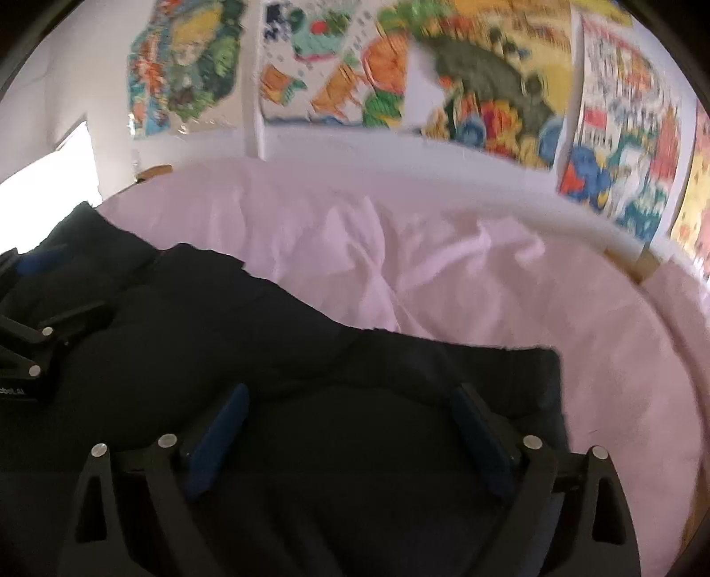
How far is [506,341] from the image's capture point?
8.36 inches

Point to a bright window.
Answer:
(49,164)

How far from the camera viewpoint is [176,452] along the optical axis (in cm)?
6.4

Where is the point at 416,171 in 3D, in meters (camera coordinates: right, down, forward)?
(0.109, -0.226, 0.401)

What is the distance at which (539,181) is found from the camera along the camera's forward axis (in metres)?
0.33

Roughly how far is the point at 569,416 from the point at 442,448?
0.15m

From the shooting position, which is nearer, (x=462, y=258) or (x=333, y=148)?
(x=462, y=258)

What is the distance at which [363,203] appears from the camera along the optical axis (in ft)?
1.05

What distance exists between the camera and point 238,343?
13.2cm

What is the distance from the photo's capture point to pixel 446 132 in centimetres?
34.2

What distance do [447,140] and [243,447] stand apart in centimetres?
45.4

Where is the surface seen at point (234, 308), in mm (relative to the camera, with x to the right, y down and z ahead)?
(-66, 1, 145)

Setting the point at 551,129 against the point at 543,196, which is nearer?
the point at 551,129

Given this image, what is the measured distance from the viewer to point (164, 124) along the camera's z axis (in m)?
0.46

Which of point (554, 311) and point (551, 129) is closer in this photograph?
point (554, 311)

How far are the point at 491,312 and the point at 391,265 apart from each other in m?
0.11

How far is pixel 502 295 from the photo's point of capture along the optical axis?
0.25 metres

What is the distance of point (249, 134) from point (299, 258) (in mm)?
373
